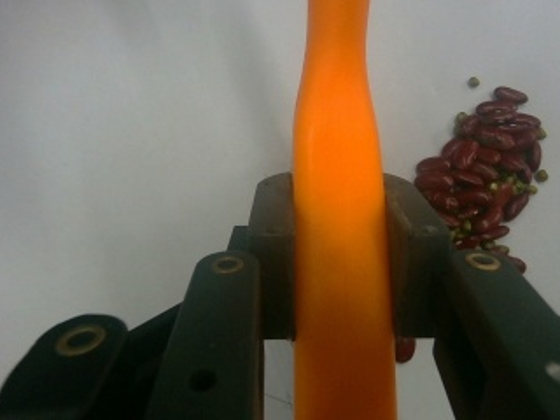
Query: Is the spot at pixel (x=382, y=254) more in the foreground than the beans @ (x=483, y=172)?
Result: yes
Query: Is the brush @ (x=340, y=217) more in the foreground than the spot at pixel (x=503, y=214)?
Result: yes
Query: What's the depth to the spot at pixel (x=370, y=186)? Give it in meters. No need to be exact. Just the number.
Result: 0.08
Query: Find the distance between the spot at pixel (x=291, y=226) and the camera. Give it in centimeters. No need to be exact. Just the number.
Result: 8
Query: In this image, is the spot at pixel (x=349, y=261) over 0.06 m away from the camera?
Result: yes
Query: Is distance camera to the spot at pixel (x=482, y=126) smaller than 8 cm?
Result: no
